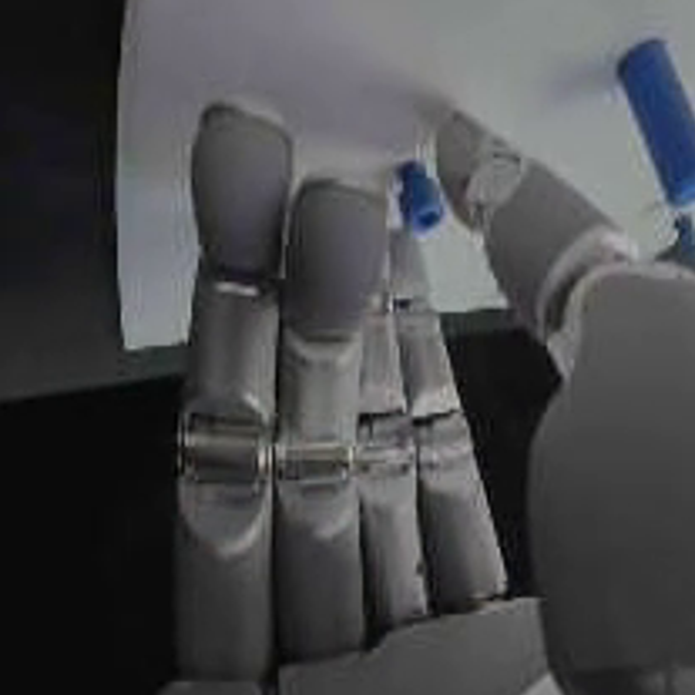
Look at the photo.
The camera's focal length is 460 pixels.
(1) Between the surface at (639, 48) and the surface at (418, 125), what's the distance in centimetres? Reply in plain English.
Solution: Estimated: 7.0 cm.
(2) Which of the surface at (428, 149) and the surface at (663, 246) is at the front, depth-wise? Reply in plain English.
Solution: It looks like the surface at (428, 149) is nearer.
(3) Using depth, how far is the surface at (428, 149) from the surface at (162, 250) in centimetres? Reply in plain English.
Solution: It comes to 9.6 cm.
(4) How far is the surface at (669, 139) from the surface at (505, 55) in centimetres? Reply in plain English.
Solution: 5.1 cm or so.
